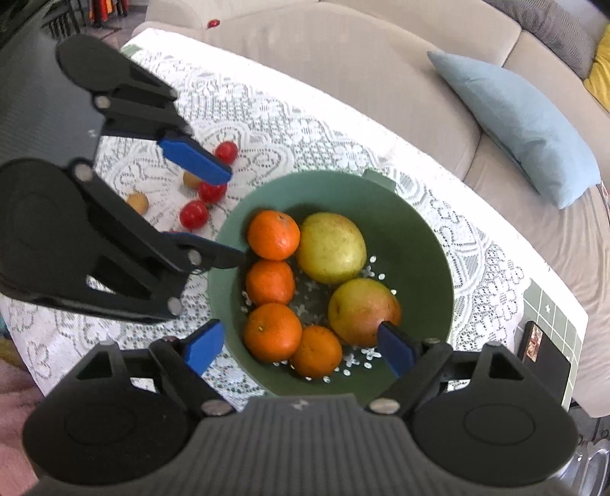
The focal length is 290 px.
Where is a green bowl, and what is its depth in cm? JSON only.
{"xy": [405, 248], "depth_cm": 25.7}
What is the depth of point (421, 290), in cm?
24.3
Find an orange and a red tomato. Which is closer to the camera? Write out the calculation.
Orange: pixel (272, 331), depth ≈ 20.7 cm
Red tomato: pixel (193, 214), depth ≈ 27.4 cm
Comparison: 20.7 < 27.4
Closer to the camera: orange
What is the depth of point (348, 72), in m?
0.48
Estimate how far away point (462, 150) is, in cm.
46.2
